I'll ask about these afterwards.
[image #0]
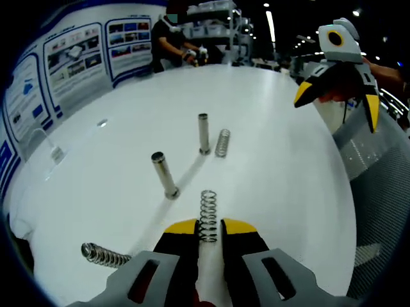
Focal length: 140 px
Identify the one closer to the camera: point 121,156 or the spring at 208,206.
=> The spring at 208,206.
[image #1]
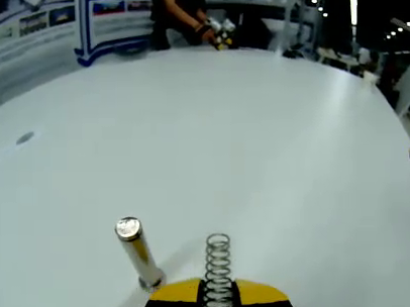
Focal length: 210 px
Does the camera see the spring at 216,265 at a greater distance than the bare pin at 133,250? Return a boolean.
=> True
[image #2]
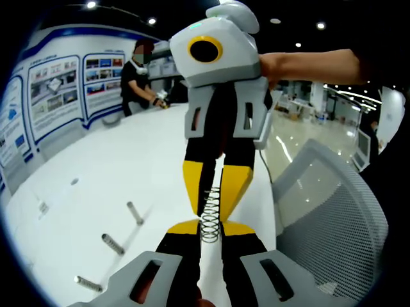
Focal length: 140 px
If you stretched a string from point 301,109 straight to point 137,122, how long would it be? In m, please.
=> Approximately 5.658 meters.
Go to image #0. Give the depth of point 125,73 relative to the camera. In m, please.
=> Approximately 1.612 meters.
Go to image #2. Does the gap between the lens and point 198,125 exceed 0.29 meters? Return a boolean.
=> False
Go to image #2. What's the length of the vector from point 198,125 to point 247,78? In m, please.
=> Approximately 0.064 meters.
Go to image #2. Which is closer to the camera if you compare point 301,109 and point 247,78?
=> Point 247,78.
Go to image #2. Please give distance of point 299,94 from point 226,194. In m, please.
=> Approximately 6.889 meters.
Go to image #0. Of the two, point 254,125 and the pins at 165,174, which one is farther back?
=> Point 254,125.
